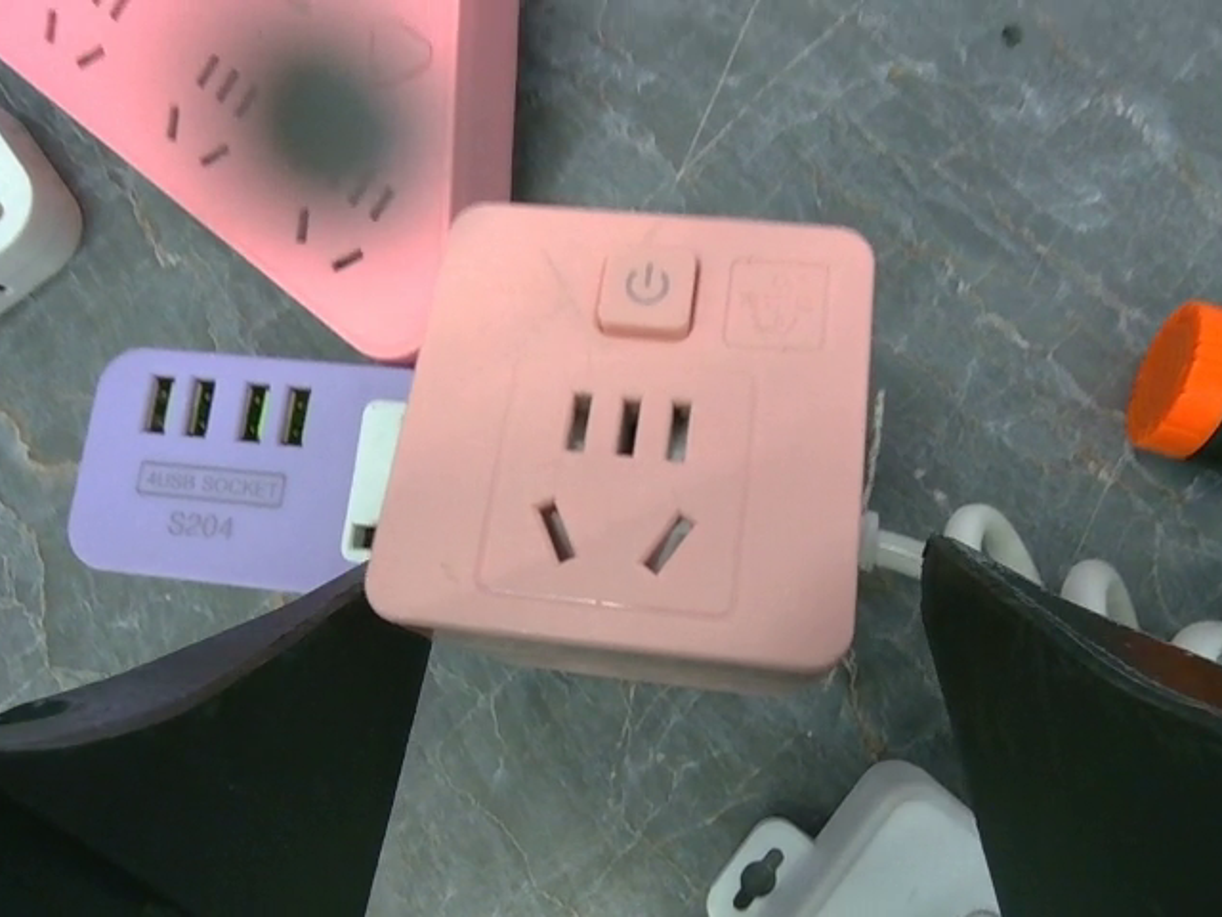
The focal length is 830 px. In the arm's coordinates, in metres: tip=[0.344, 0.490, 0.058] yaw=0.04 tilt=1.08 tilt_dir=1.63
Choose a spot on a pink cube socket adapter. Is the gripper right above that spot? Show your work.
Pink cube socket adapter: at (623, 451)
Where the gripper would land: (679, 556)
Gap right in the picture ≈ -0.005 m
Gap up in the picture ≈ 0.008 m
Picture right, in the arm's axes = (cos(yaw), sin(yaw)) = (cos(0.04), sin(0.04)) = (0.999, 0.040)
Picture up, in the arm's axes = (-sin(yaw), cos(yaw)) = (-0.040, 0.999)
Move = gap right × picture right + gap up × picture up = -0.005 × (0.999, 0.040) + 0.008 × (-0.040, 0.999) = (-0.005, 0.008) m
Target = tip + move = (0.344, 0.490) + (-0.005, 0.008) = (0.339, 0.498) m
Length of the move = √((-0.005)² + 0.008²) = 0.009 m
Lined up (within 0.02 m)? 0.009 < 0.02, so yes
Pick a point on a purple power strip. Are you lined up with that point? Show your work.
Purple power strip: at (224, 495)
Where the gripper would land: (679, 556)
Gap right in the picture ≈ -0.096 m
Gap up in the picture ≈ 0.014 m
Picture right, in the arm's axes = (cos(yaw), sin(yaw)) = (cos(0.04), sin(0.04)) = (0.999, 0.040)
Picture up, in the arm's axes = (-sin(yaw), cos(yaw)) = (-0.040, 0.999)
Move = gap right × picture right + gap up × picture up = -0.096 × (0.999, 0.040) + 0.014 × (-0.040, 0.999) = (-0.096, 0.010) m
Target = tip + move = (0.344, 0.490) + (-0.096, 0.010) = (0.248, 0.500) m
Length of the move = √((-0.096)² + 0.010²) = 0.097 m
Lined up (within 0.02 m)? 0.097 ≥ 0.02, so no
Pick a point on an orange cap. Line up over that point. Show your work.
Orange cap: at (1192, 381)
Where the gripper would land: (679, 556)
Gap right in the picture ≈ 0.099 m
Gap up in the picture ≈ 0.034 m
Picture right, in the arm's axes = (cos(yaw), sin(yaw)) = (cos(0.04), sin(0.04)) = (0.999, 0.040)
Picture up, in the arm's axes = (-sin(yaw), cos(yaw)) = (-0.040, 0.999)
Move = gap right × picture right + gap up × picture up = 0.099 × (0.999, 0.040) + 0.034 × (-0.040, 0.999) = (0.098, 0.038) m
Target = tip + move = (0.344, 0.490) + (0.098, 0.038) = (0.442, 0.528) m
Length of the move = √(0.098² + 0.038²) = 0.105 m
Lined up to begin with (within 0.02 m)? 0.105 ≥ 0.02, so no
